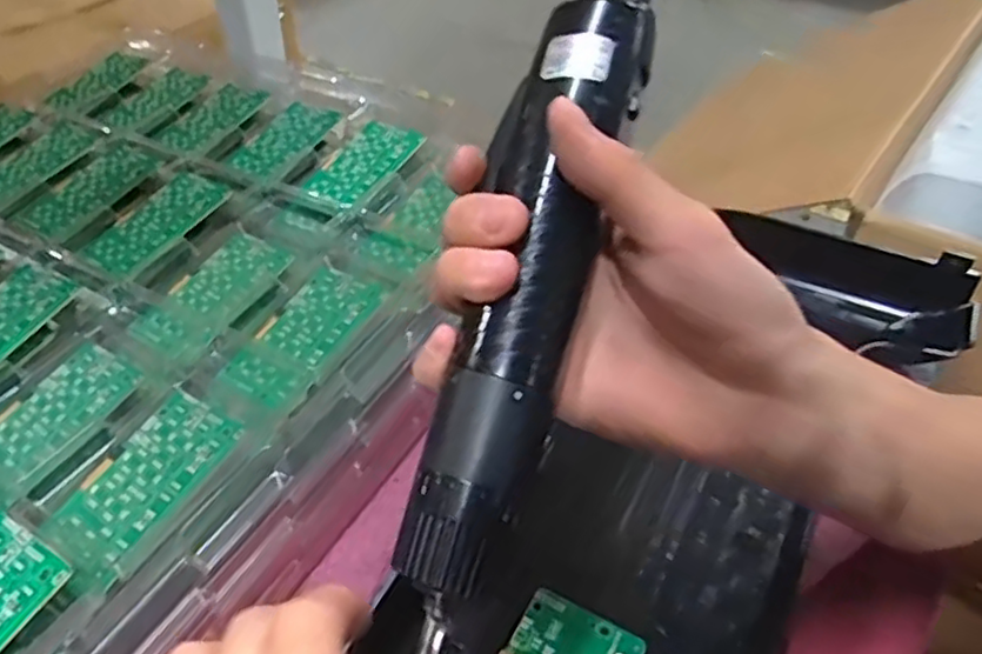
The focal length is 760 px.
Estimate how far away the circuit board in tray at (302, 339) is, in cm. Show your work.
Endpoints: (362, 277), (251, 401)
Real size ≈ 8.9 cm
Size in the image = √((362 - 251)² + (401 - 277)²) = 166 px
Distance = focal length × real size / size in the image = 760 × 8.9 / 166 = 40.7 cm
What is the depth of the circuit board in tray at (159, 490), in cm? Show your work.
Endpoints: (221, 412), (76, 560)
Real size ≈ 9.2 cm
Size in the image = √((221 - 76)² + (560 - 412)²) = 207 px
Distance = focal length × real size / size in the image = 760 × 9.2 / 207 = 33.8 cm
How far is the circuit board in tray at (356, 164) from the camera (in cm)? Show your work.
Endpoints: (303, 191), (424, 137)
Real size ≈ 9.0 cm
Size in the image = √((424 - 303)² + (191 - 137)²) = 133 px
Distance = focal length × real size / size in the image = 760 × 9.0 / 133 = 51.4 cm
